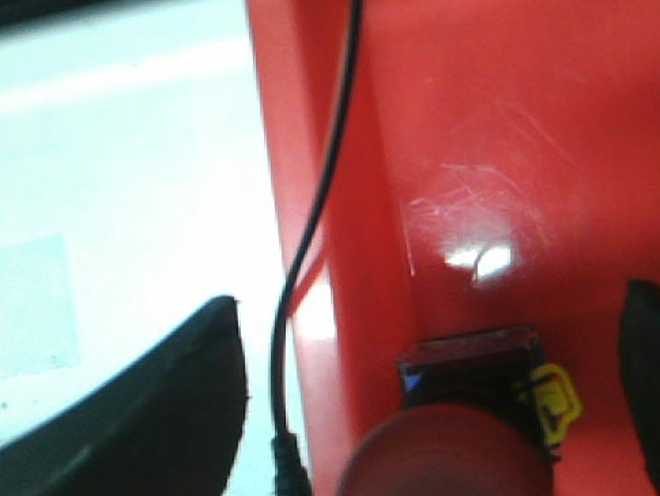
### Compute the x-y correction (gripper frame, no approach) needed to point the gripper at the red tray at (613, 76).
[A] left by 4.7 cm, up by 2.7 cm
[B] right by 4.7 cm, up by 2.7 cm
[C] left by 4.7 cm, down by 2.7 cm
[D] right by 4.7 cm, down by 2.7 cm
B

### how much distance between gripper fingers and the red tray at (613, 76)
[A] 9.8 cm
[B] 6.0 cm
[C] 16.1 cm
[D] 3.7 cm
A

